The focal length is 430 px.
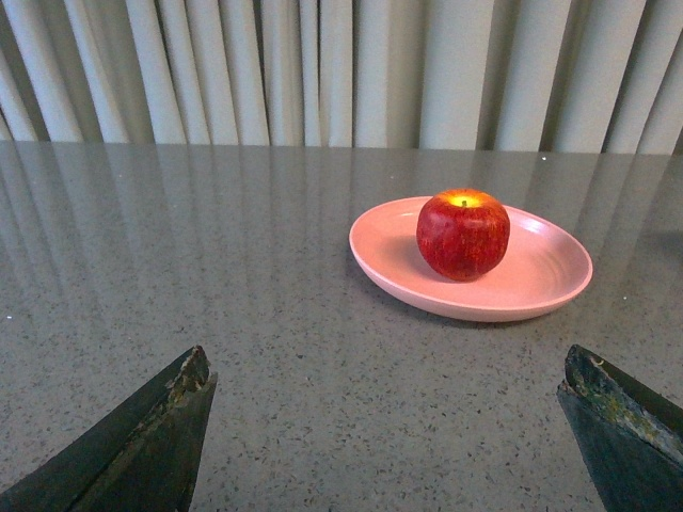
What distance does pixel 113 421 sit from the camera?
7.3 centimetres

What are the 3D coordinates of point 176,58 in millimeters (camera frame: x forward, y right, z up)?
(649, -252, 313)

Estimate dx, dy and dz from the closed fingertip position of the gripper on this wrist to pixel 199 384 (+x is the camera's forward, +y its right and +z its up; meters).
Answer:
(-0.009, -0.040, -0.005)

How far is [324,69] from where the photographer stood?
0.66 metres

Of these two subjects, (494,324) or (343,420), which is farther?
(494,324)

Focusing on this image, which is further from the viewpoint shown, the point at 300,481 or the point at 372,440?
the point at 372,440

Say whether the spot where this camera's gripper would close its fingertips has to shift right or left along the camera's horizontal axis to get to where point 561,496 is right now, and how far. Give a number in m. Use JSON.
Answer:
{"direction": "right", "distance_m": 0.092}

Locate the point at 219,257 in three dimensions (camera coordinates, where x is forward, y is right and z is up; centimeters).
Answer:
(38.5, -11.0, 0.4)

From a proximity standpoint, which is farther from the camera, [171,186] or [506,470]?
[171,186]

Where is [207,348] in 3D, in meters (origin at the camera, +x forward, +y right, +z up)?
(0.278, -0.087, -0.056)

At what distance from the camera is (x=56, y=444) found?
0.21m

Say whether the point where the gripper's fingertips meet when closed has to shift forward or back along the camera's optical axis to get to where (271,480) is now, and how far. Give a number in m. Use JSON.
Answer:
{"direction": "forward", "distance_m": 0.096}

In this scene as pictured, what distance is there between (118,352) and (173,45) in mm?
545

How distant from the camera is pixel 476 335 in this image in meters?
0.29

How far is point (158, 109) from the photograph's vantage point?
69.2cm

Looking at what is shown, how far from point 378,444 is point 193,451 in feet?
0.47

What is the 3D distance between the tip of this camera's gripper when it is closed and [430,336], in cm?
19.9

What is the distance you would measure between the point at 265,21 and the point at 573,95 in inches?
19.61

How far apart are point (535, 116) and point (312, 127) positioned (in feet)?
1.19

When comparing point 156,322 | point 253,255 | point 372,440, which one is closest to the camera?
point 372,440

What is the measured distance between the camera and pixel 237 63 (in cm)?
65.5

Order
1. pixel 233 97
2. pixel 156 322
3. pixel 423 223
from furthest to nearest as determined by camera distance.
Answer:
1. pixel 233 97
2. pixel 423 223
3. pixel 156 322

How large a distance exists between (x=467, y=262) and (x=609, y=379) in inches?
9.44

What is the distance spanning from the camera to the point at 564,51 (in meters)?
0.66

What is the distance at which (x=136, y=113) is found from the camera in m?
0.72

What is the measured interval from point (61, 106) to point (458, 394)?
0.78 metres

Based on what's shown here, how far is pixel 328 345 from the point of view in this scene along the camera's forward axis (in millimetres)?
282
